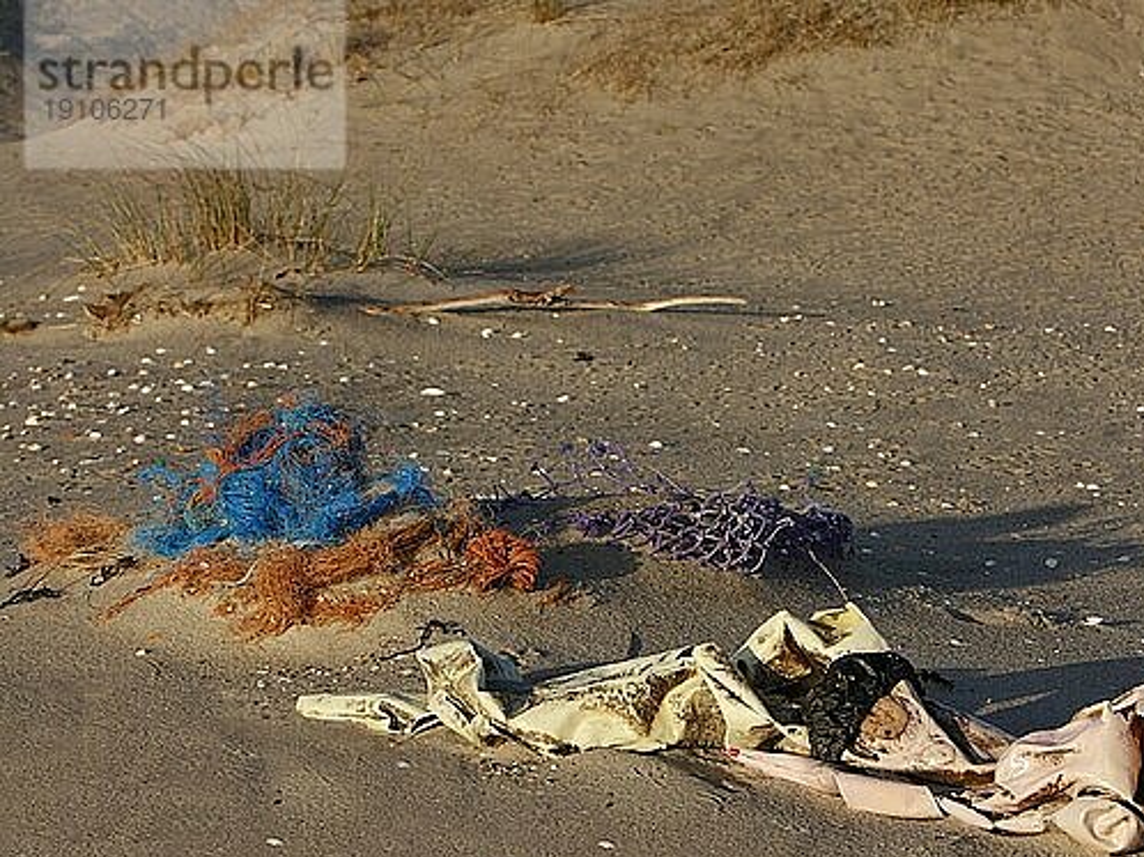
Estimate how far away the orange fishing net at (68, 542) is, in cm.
608.2
